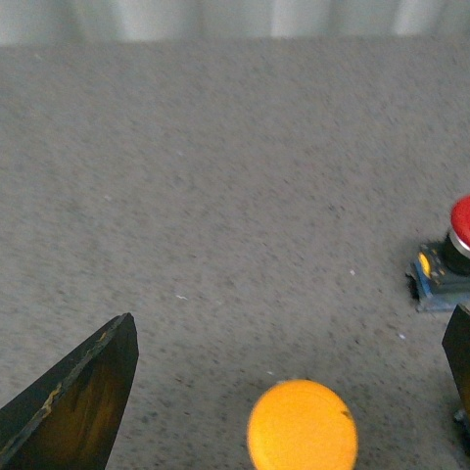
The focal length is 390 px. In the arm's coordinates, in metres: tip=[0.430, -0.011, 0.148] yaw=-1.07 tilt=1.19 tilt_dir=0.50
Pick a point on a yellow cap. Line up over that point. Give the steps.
Yellow cap: pixel (301, 428)
Spot straight below the gripper: (272, 387)
Error right in the picture ~ 0.009 m
Error up in the picture ~ -0.014 m
Picture right, in the arm's axes = (cos(yaw), sin(yaw)) = (cos(-1.07), sin(-1.07)) = (0.480, -0.877)
Picture up, in the arm's axes = (-sin(yaw), cos(yaw)) = (0.877, 0.480)
Move = error right * picture right + error up * picture up = 0.009 * (0.480, -0.877) + (-0.014) * (0.877, 0.480) = (-0.008, -0.015) m
New position = tip + move = (0.430, -0.011) + (-0.008, -0.015) = (0.422, -0.026) m
Distance to move = sqrt((-0.008)**2 + (-0.015)**2) = 0.017 m
Lined up before the move (within 0.02 m)? 0.017 < 0.02, so yes
